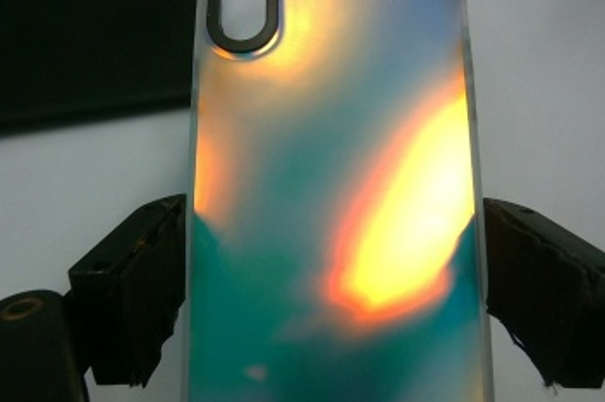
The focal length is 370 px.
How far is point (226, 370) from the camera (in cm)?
7.7
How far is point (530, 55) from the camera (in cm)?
15.7
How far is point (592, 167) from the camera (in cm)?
14.4
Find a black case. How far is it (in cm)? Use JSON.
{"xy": [57, 62], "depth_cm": 15.4}
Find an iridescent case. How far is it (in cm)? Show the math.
Position in the image: (339, 308)
Edge pixels: (193, 206), (478, 206)
Apparent size = 478 - 193 = 285 px
True size ≈ 6.3 cm
Depth = focal length × true size / apparent size = 370 × 6.3 / 285 = 8.2 cm
